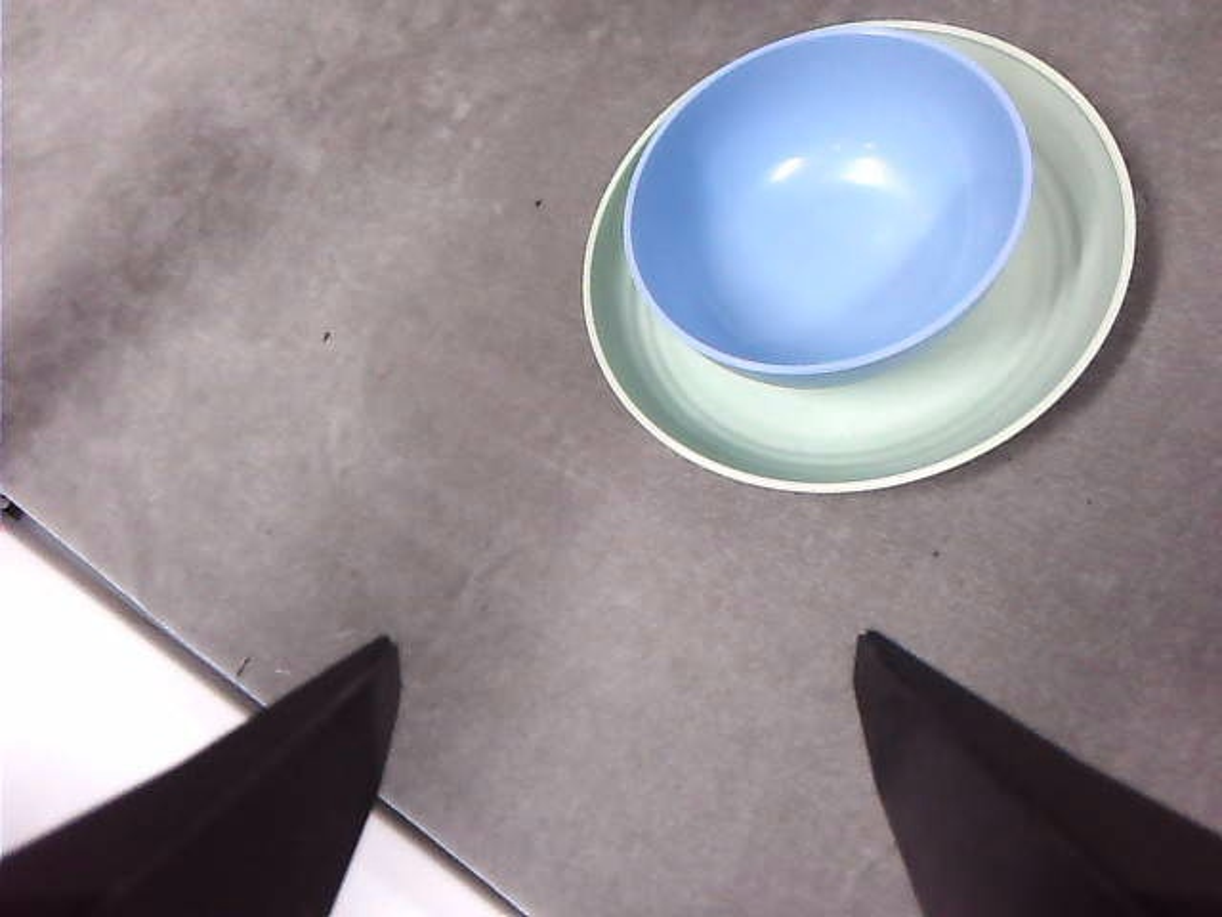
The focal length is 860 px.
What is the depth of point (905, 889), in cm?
27.0
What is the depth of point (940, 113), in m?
0.325
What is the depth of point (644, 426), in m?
0.331
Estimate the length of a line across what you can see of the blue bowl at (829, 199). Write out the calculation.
Physical size ≈ 13.9 cm
Edge pixels: (644, 293), (1015, 108)
Size in the image = √((1015 − 644)² + (293 − 108)²) = 415 px
